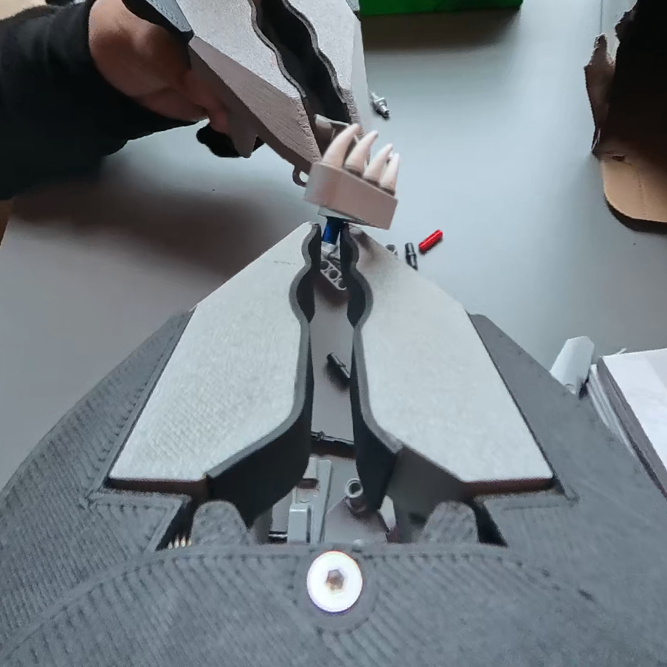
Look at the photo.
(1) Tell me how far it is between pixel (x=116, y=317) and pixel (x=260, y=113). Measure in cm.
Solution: 16.1 cm
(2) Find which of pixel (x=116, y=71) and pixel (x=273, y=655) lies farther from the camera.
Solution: Pixel (x=116, y=71)
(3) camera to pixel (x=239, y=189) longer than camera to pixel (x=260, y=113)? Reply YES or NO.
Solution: YES
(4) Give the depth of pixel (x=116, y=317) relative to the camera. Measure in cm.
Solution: 25.2 cm
